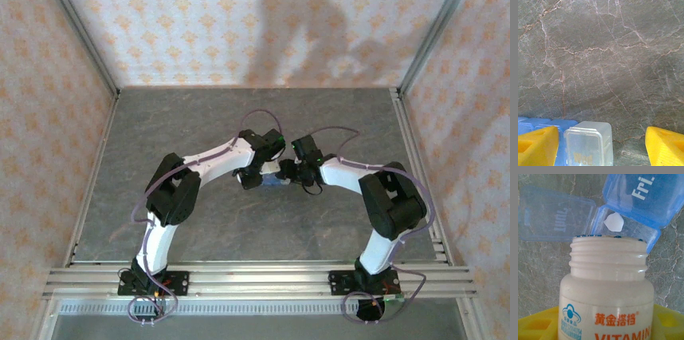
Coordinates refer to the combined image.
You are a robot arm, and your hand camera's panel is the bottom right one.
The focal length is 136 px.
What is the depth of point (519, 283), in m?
0.176
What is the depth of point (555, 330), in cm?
6.6
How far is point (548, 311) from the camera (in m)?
0.079
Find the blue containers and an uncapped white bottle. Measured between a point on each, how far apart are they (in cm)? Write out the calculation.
Blue containers: at (645, 234), depth ≈ 8.9 cm
Uncapped white bottle: at (607, 284), depth ≈ 6.0 cm
Offset across the image ≈ 3.8 cm
Depth offset = 8.9 − 6.0 = 2.9 cm
Total distance = √(offset across the image² + depth offset²) = √(3.8² + 2.9²) = 4.8 cm
